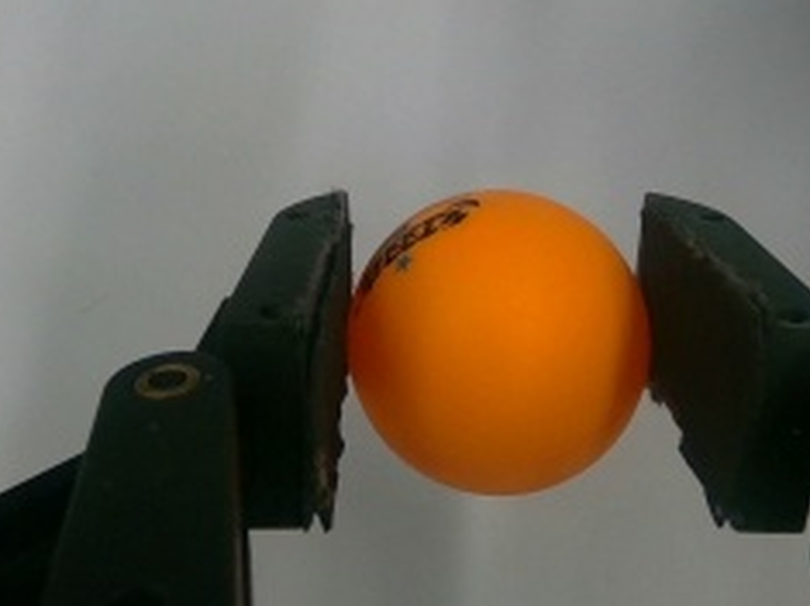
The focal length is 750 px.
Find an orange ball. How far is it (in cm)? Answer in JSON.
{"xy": [498, 339], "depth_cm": 7.3}
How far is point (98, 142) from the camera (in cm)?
19.4
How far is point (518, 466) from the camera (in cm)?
7.6
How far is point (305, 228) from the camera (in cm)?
9.0
